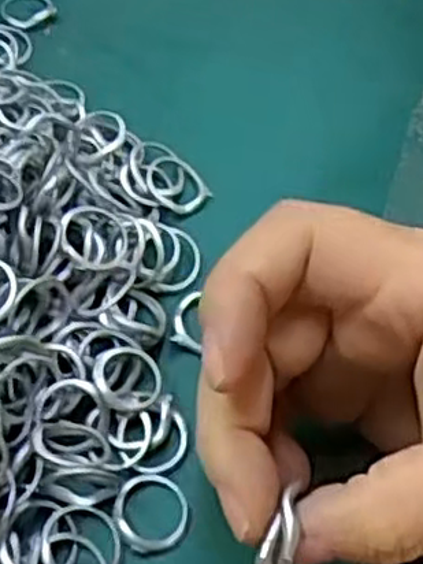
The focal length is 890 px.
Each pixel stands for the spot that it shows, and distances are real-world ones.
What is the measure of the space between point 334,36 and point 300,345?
19.5cm

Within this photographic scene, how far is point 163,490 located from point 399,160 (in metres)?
0.15

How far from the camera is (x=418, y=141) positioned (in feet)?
1.07

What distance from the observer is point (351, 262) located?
195mm

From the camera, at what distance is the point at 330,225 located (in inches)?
7.76

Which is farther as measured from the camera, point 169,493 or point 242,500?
point 169,493

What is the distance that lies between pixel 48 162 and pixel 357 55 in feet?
0.46

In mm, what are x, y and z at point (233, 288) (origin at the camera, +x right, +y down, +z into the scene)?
(5, 1, 188)

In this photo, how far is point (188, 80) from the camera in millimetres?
344

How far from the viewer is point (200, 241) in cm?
30.1

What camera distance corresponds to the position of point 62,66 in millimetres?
345

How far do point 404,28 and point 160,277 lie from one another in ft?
0.54

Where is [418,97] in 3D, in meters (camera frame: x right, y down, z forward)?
(0.079, -0.070, 0.338)

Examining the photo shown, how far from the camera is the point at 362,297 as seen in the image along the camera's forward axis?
0.20 m

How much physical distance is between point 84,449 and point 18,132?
0.349 ft

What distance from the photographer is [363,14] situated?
1.219ft

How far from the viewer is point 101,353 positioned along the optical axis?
0.850 ft

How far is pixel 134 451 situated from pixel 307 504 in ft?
0.22

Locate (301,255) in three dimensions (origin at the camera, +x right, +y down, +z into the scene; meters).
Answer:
(0.019, -0.006, 0.194)
